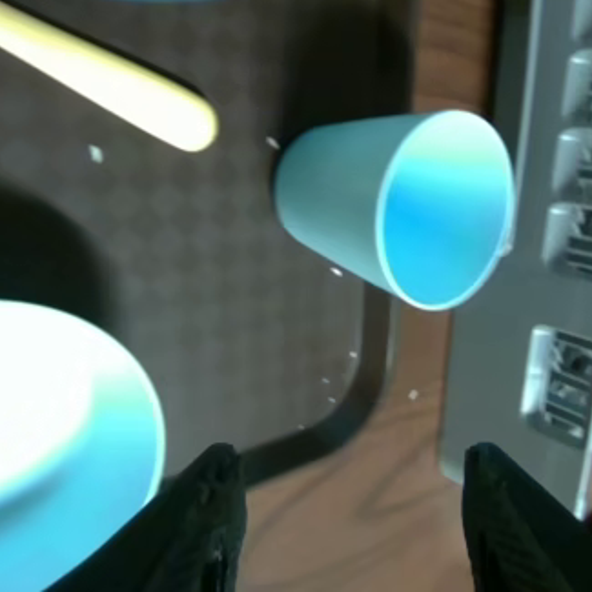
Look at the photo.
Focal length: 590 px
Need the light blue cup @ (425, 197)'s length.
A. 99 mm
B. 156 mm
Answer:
A. 99 mm
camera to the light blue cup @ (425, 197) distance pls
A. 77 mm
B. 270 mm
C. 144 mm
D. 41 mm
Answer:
B. 270 mm
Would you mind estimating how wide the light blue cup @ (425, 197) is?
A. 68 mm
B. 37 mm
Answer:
A. 68 mm
